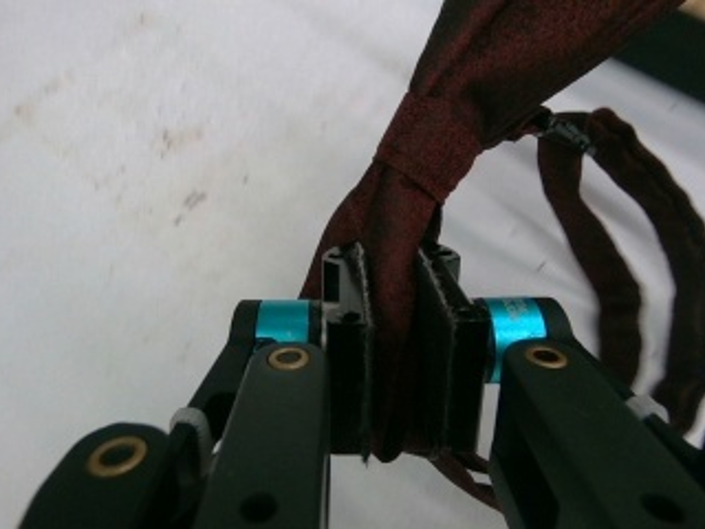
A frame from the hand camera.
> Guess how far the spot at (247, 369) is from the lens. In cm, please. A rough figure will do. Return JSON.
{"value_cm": 7}
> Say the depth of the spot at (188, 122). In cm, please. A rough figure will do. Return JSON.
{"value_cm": 20}
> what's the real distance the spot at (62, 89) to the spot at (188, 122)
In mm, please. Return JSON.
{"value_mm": 64}
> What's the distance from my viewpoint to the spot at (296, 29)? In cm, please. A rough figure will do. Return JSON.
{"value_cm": 21}
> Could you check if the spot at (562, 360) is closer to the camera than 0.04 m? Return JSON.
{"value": false}
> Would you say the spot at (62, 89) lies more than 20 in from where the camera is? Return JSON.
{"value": false}
